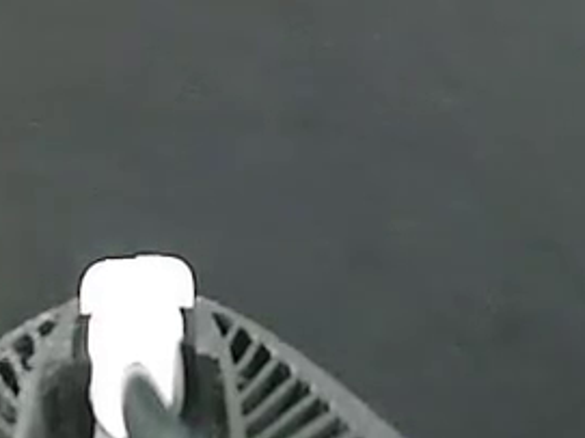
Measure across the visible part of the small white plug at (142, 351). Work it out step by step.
Physical span ≈ 1.2 cm
Endpoints: (87, 357), (182, 348)
Span in pixels = √((182 − 87)² + (357 − 348)²) = 95 px
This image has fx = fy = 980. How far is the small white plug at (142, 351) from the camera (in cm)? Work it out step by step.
Distance from the camera = focal length × physical span / span in pixels = 980 × 1.2 / 95 = 12.4 cm
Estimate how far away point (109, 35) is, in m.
0.375
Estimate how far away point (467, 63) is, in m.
0.363
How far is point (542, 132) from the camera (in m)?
0.341
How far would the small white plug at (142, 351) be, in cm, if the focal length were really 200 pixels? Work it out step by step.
Distance from the camera = focal length × physical span / span in pixels = 200 × 1.2 / 95 = 2.5 cm
